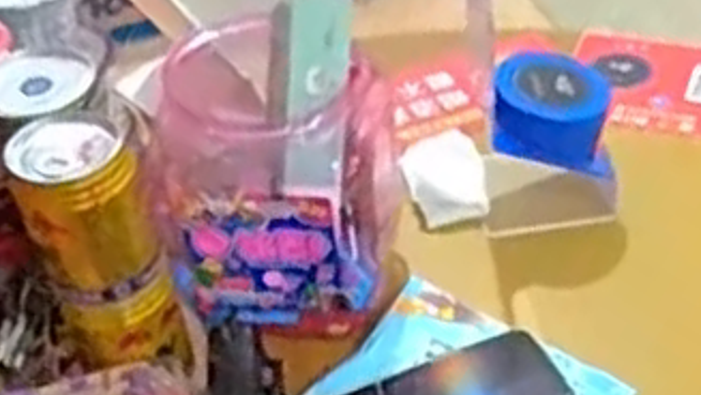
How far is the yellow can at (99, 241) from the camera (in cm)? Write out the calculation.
Opposite edges: (58, 118), (128, 363)
Real size ~ 14.1 cm
Apparent size = sqrt((128 - 58)**2 + (363 - 118)**2) = 255 px
Focal length ~ 1250 px
Distance = focal length * real size / apparent size = 1250 * 14.1 / 255 = 69.1 cm
